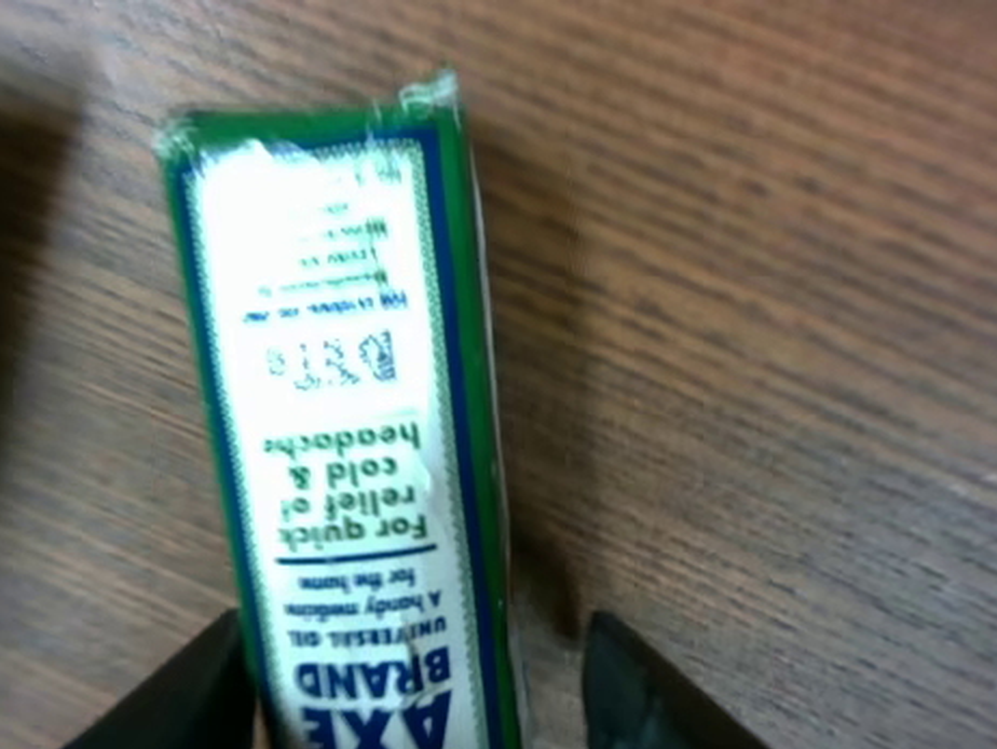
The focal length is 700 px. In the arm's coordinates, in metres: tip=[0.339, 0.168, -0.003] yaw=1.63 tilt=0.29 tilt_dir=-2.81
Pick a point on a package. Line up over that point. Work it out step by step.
Package: pixel (324, 195)
Spot straight below the gripper: (418, 643)
Error right in the picture ≈ -0.007 m
Error up in the picture ≈ 0.056 m
Picture right, in the arm's axes = (cos(yaw), sin(yaw)) = (cos(1.63), sin(1.63)) = (-0.059, 0.998)
Picture up, in the arm's axes = (-sin(yaw), cos(yaw)) = (-0.998, -0.059)
Move = error right * picture right + error up * picture up = -0.007 * (-0.059, 0.998) + 0.056 * (-0.998, -0.059) = (-0.055, -0.010) m
New position = tip + move = (0.339, 0.168) + (-0.055, -0.010) = (0.284, 0.158) m
Length of the move = sqrt((-0.055)^2 + (-0.010)^2) = 0.056 m
Already lined up (within 0.02 m)? 0.056 >= 0.02, so no
